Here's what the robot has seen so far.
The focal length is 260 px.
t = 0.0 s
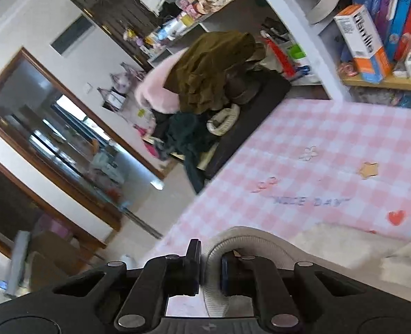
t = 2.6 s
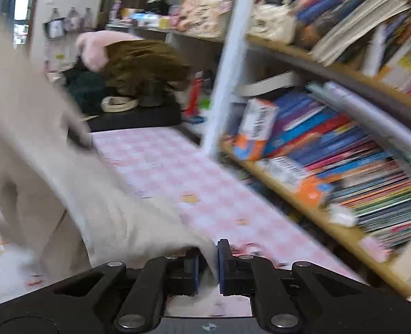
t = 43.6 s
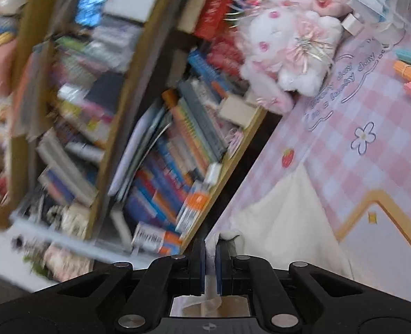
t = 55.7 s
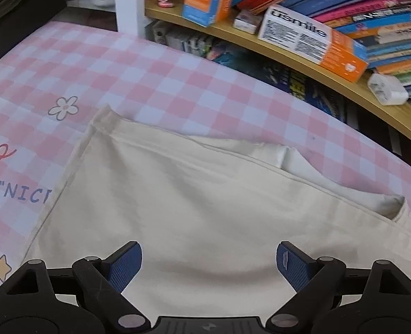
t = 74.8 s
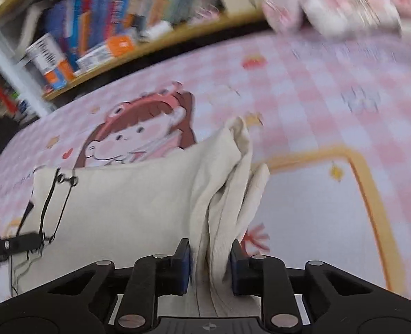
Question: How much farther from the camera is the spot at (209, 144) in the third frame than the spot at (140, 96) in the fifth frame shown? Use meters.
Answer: 0.246

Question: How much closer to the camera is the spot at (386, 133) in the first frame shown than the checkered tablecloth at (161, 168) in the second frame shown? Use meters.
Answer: 0.205

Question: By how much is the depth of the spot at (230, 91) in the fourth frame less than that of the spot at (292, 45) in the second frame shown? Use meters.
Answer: 0.232

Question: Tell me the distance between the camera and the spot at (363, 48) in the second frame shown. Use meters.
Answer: 0.404

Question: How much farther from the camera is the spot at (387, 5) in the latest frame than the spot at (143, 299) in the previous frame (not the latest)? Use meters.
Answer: 0.097

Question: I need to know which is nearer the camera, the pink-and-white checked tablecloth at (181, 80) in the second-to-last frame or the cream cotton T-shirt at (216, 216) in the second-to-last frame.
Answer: cream cotton T-shirt

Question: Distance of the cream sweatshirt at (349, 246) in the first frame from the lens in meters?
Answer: 0.306

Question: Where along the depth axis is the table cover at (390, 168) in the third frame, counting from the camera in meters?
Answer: 0.225

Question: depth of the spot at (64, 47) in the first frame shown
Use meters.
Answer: 2.245

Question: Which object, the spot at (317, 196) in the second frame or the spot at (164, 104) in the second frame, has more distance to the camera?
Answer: spot at (164, 104) in the second frame

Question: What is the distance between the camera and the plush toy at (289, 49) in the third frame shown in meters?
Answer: 0.385

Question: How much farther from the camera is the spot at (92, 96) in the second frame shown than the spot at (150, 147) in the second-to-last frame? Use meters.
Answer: 0.492

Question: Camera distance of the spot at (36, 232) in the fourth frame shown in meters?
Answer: 0.183

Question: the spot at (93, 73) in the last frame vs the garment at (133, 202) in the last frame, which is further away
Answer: spot at (93, 73) in the last frame

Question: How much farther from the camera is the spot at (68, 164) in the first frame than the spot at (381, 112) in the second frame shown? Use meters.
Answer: 2.323

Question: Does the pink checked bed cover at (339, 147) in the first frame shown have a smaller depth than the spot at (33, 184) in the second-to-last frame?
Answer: No.

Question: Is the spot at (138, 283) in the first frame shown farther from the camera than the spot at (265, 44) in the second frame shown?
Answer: No.

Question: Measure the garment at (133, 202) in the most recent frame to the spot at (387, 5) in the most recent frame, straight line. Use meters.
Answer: 0.444

